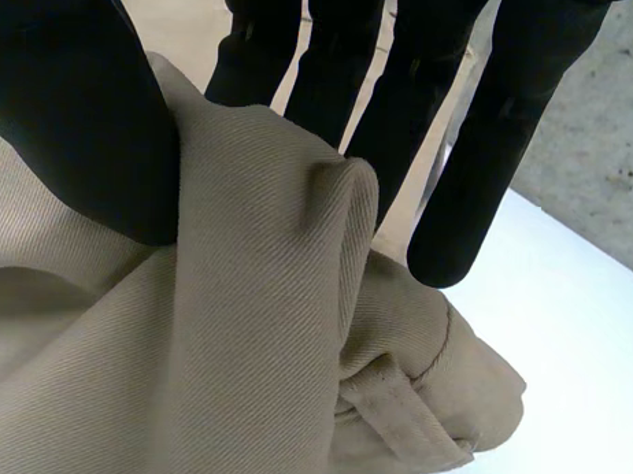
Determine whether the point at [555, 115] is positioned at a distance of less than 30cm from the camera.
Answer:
Nope.
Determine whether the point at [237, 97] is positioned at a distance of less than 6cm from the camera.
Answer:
Nope.
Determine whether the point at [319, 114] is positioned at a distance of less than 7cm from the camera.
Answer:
Nope.
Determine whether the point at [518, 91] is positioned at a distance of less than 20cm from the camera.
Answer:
Yep.
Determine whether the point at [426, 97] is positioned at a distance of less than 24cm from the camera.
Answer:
Yep.
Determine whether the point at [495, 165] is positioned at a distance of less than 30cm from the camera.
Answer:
Yep.
